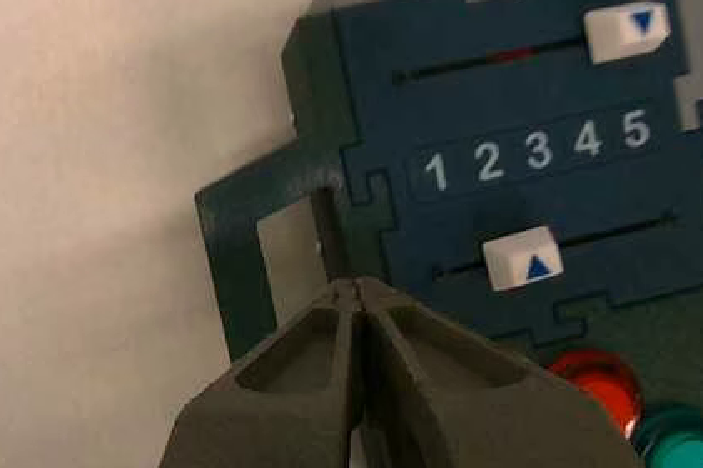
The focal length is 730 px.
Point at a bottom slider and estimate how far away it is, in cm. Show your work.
Location: (521, 258)
Edge pixels: (487, 268), (560, 249)
Size in pixels = √((560 - 487)² + (268 - 249)²) = 75 px
Physical size ≈ 2.0 cm
Depth = focal length · physical size / size in pixels = 730 · 2.0 / 75 = 19.5 cm
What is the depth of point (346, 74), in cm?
19.8
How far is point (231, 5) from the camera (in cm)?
28.0
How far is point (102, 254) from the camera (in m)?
0.279
